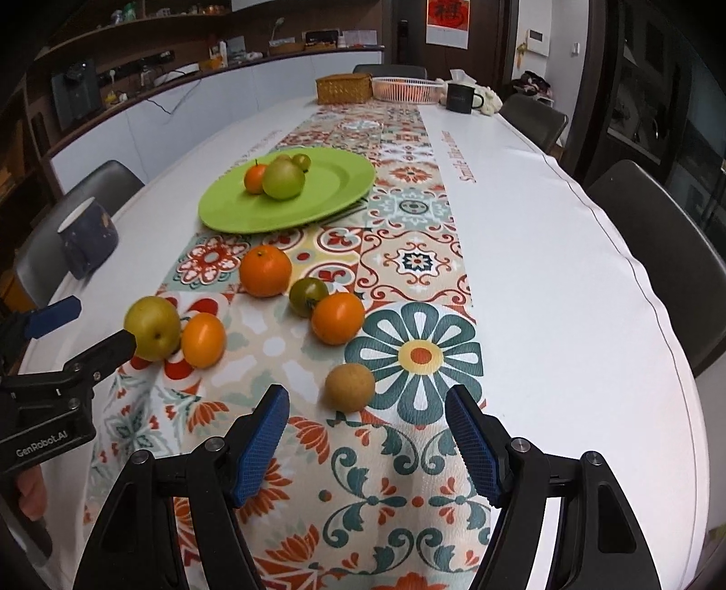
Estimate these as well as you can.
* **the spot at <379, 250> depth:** 24.7 cm
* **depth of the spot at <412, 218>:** 27.8 cm
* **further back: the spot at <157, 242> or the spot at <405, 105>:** the spot at <405, 105>
